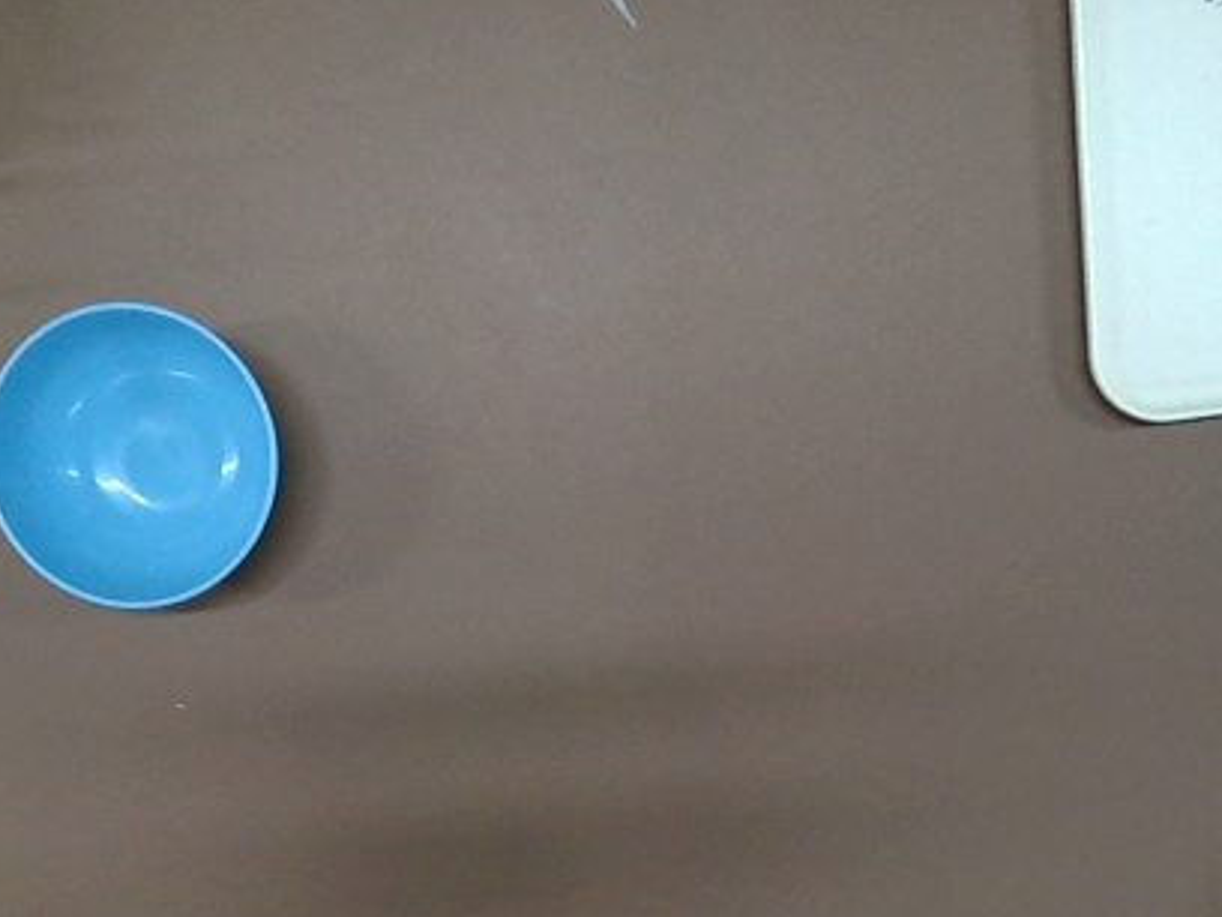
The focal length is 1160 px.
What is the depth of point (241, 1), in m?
0.53
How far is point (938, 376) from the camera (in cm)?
53.6
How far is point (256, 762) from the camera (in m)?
0.58
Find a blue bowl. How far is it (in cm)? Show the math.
Location: (130, 448)
Edges: (130, 304), (130, 606)
Apparent size = 606 - 304 = 302 px
Real size ≈ 13.6 cm
Distance = focal length · real size / apparent size = 1160 · 13.6 / 302 = 52.2 cm
